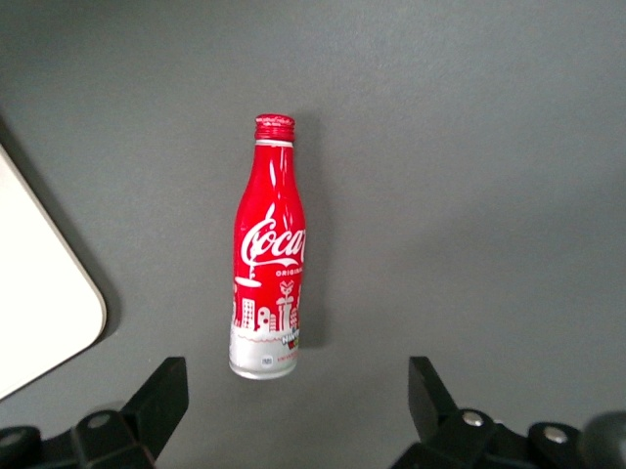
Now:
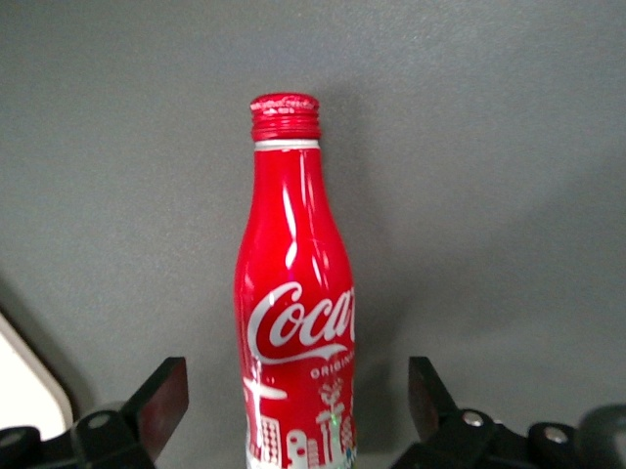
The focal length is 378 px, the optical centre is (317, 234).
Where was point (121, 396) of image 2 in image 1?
[142, 303]
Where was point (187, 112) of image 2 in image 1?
[211, 117]
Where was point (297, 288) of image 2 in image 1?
[273, 222]
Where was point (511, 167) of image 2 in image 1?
[404, 171]
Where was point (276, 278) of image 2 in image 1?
[261, 216]
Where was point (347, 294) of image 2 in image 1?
[301, 232]
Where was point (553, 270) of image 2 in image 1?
[425, 234]
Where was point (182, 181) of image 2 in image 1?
[203, 159]
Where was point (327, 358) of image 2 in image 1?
[286, 265]
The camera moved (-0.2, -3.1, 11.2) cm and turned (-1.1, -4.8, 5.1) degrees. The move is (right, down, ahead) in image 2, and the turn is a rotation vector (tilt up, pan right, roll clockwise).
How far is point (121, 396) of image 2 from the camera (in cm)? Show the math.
In image 1: (142, 303)
Lens distortion: small
With the camera's turn undone = (142, 303) rotated by (1.1, 4.8, -5.1) degrees = (186, 307)
Shift in y = 307 - 396 = -89 px
Pixels from centre = 307 - 234 = 73 px
Depth = (focal length · move down - pixels from centre · move ahead) / shift = (378 · (-3.1) - 73 · 11.2) / (-89) = (-1171.8 - 817.6) / (-89) = -1989.4 / (-89) = 22.4 cm
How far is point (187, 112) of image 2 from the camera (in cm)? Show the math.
In image 1: (211, 117)
Lens distortion: small
With the camera's turn undone = (211, 117) rotated by (1.1, 4.8, -5.1) degrees = (234, 120)
Shift in x = 234 - 187 = 47 px
Pixels from centre = 234 - 317 = -83 px
Depth = (focal length · move right - pixels from centre · move ahead) / shift = (378 · (-0.2) - (-83) · 11.2) / 47 = (-75.6 - (-929.6)) / 47 = 854 / 47 = 18.2 cm
